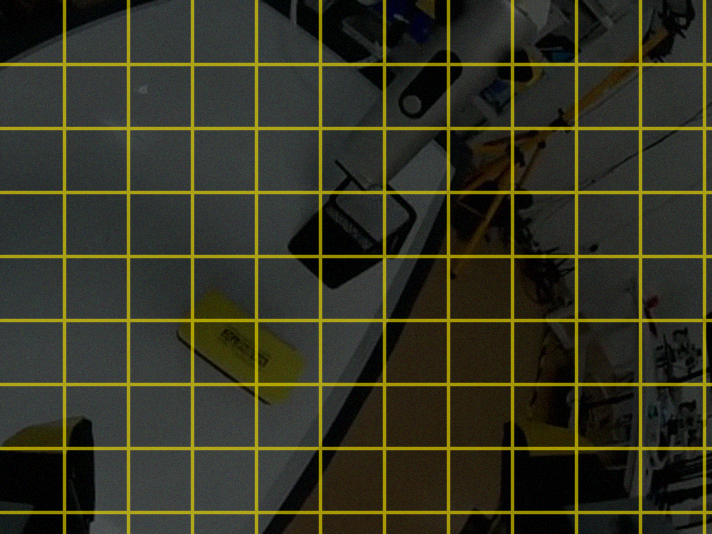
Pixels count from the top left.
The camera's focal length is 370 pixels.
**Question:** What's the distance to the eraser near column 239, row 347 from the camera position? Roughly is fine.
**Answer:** about 11 in

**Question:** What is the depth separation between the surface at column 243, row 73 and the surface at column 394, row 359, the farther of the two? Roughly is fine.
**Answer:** about 37 in

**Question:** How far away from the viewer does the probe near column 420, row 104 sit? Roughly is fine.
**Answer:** about 9 in

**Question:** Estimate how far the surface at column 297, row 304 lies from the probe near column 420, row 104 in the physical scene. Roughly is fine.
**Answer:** about 9 in

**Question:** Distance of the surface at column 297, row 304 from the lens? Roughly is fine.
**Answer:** about 14 in

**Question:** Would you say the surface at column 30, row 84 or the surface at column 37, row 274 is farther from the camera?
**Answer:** the surface at column 30, row 84

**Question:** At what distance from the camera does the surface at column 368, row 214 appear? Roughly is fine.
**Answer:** about 15 in

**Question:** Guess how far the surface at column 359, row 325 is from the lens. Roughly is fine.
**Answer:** about 16 in

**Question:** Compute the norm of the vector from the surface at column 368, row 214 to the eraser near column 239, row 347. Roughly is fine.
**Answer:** about 7 in

